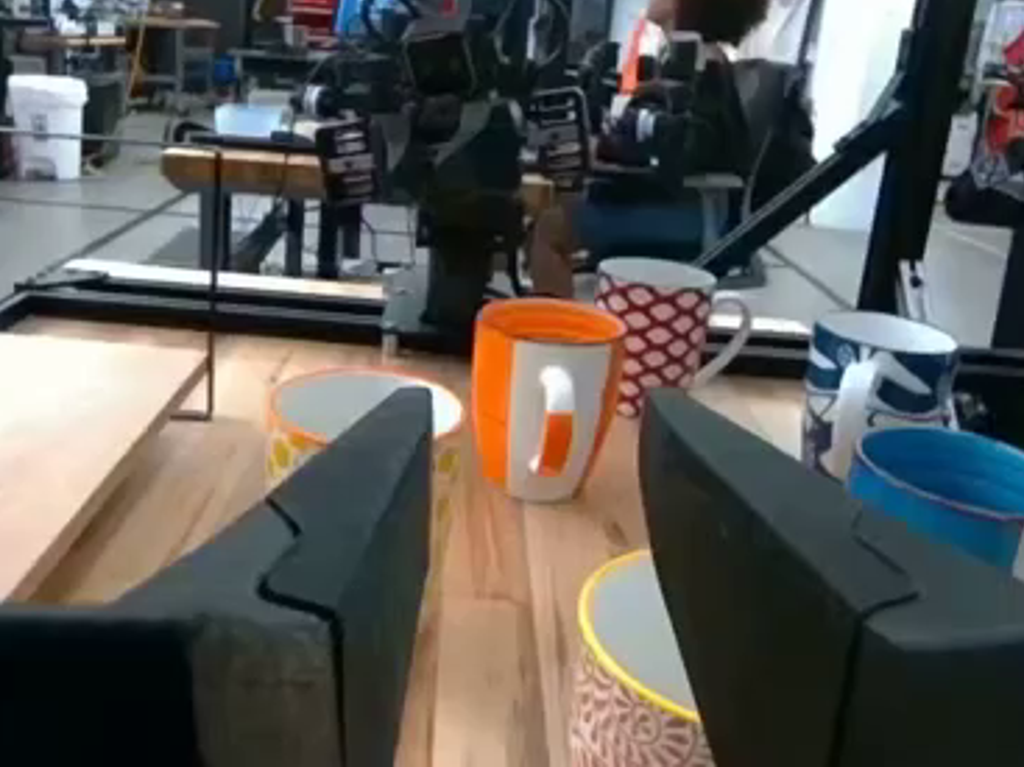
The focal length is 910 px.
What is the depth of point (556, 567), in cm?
46.8
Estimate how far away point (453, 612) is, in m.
0.424
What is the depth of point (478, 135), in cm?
56.3
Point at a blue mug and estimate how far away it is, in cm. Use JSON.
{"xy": [880, 352], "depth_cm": 52.2}
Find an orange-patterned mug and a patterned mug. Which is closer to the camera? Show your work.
Orange-patterned mug: pixel (531, 389), depth ≈ 49.6 cm
Patterned mug: pixel (637, 723), depth ≈ 22.8 cm
Comparison: 22.8 < 49.6
Closer: patterned mug
